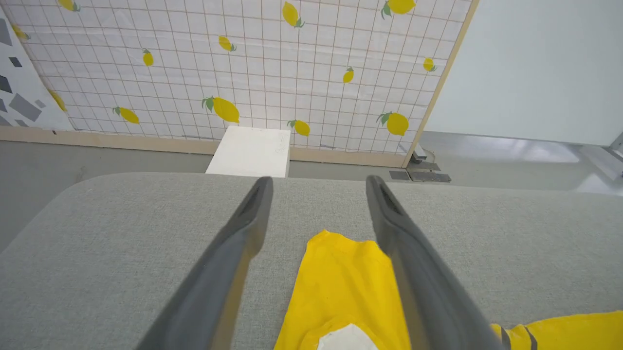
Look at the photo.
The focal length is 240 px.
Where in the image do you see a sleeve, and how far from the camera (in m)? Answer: x=340, y=272, 0.250 metres
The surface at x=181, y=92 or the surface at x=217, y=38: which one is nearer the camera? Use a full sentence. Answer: Between the surface at x=217, y=38 and the surface at x=181, y=92, the nearer to the camera turns out to be the surface at x=217, y=38.
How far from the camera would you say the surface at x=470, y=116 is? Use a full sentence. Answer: Measured from the camera, the surface at x=470, y=116 is 1.035 metres away.
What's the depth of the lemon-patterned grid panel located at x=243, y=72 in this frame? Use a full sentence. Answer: The lemon-patterned grid panel located at x=243, y=72 is at a depth of 0.721 metres.
